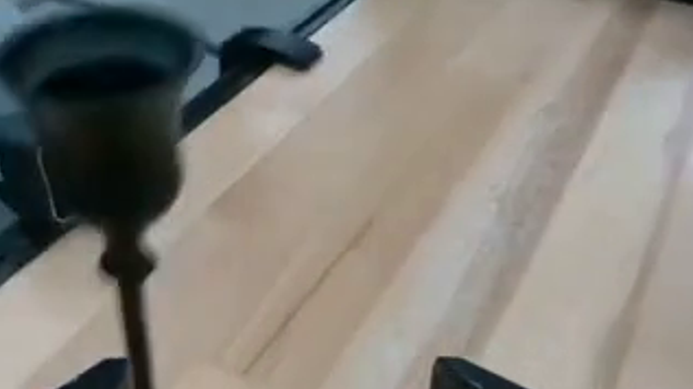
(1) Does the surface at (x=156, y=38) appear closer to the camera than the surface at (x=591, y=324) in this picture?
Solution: Yes.
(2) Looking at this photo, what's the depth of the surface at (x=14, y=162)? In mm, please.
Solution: Approx. 276 millimetres.
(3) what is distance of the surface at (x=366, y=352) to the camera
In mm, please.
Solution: Approx. 280 millimetres.
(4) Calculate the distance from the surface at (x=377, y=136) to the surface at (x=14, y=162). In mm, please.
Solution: Approx. 197 millimetres.
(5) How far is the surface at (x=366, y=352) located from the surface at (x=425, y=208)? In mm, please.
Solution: Approx. 99 millimetres.
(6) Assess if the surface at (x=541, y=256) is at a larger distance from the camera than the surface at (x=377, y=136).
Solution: No.
